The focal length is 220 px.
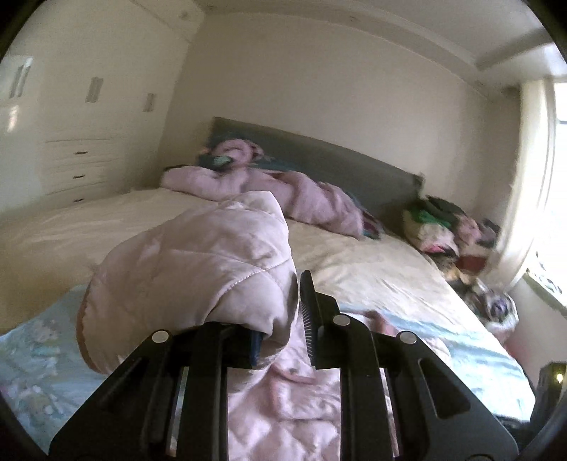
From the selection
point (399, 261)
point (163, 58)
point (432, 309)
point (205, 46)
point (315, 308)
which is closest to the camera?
point (315, 308)

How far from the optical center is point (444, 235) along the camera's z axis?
138.6cm

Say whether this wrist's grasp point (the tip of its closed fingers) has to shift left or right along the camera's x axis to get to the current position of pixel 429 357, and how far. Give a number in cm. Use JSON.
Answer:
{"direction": "right", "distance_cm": 4.7}

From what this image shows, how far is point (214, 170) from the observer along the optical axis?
1.38 m

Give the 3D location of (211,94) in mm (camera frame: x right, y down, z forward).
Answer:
(-782, -1443, 1977)

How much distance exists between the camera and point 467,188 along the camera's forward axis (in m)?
1.88

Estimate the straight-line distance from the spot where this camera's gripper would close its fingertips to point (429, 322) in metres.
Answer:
0.72

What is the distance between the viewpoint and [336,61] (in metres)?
1.77

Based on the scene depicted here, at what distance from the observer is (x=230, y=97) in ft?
6.45

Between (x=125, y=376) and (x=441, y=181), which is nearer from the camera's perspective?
(x=125, y=376)

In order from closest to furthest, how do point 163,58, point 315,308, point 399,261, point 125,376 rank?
point 125,376 < point 315,308 < point 399,261 < point 163,58

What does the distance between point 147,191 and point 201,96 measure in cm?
152.1

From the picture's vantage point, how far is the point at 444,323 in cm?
58.3

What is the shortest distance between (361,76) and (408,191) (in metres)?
1.28

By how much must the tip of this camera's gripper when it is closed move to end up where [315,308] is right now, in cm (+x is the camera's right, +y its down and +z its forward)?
(1.3, -0.2, -4.8)

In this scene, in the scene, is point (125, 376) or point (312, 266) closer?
point (125, 376)

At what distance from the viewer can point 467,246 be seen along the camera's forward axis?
1.31 m

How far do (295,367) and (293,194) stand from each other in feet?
3.62

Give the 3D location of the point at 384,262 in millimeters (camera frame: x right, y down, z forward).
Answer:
(529, 189, 1054)

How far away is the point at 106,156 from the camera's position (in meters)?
1.44

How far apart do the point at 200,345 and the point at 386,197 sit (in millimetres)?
2051

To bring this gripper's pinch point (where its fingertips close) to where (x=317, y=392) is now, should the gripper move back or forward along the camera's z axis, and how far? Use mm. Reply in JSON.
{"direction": "forward", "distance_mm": 129}

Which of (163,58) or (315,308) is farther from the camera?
(163,58)

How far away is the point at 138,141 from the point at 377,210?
8.176ft

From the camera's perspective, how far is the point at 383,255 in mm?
1163

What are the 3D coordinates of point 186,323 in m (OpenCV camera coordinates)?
(-0.038, 0.038, 0.074)
